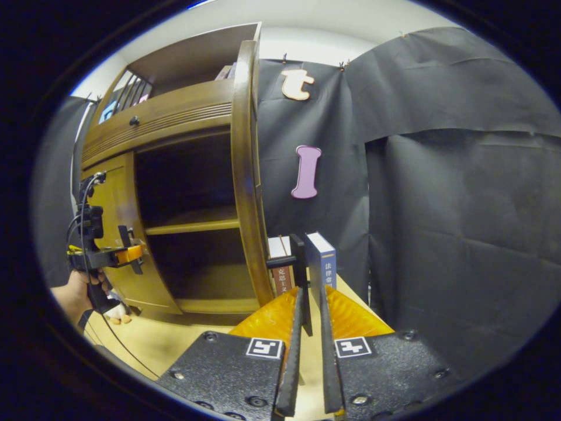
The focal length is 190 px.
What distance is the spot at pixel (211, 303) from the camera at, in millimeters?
It's 525 mm away.
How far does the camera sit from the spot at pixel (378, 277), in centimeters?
About 91.6 cm from the camera.
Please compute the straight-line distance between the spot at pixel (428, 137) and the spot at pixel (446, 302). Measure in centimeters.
Straight line: 70.2 cm.
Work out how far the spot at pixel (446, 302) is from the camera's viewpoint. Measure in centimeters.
40.4 cm or so.
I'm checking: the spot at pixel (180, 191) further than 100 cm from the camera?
no
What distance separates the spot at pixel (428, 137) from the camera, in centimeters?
Roughly 44.0 cm from the viewpoint.
